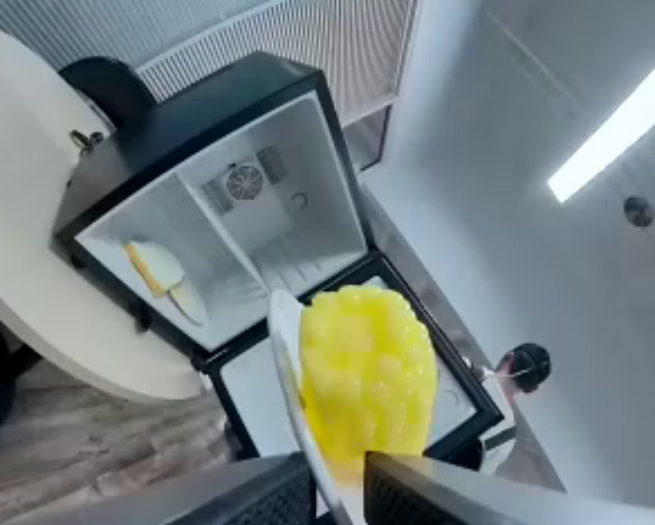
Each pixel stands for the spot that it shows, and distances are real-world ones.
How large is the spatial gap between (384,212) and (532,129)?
1.514 m

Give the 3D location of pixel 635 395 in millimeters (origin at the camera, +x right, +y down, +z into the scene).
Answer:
(3033, 1279, 2464)

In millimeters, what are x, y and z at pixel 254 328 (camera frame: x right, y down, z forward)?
(-153, 138, 691)

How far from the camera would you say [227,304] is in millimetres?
745

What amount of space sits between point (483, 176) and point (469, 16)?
160.6cm

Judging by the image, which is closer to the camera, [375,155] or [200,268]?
[200,268]

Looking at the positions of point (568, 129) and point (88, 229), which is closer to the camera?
point (88, 229)

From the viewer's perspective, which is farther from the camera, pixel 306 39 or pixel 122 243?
pixel 306 39

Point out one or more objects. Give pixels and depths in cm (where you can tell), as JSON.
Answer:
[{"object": "corn", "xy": [366, 366], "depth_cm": 11.0}, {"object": "plate", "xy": [288, 375]}]

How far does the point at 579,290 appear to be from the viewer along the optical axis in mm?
2796

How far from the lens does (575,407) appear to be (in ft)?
8.466

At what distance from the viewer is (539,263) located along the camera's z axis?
2.916 m

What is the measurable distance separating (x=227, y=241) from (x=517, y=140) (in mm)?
2976

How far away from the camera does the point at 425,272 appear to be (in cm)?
306.9

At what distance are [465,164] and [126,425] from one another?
348.7 centimetres

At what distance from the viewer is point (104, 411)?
3.891ft

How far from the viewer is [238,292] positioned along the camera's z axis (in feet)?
2.480

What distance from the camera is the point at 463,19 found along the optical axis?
1.947 metres
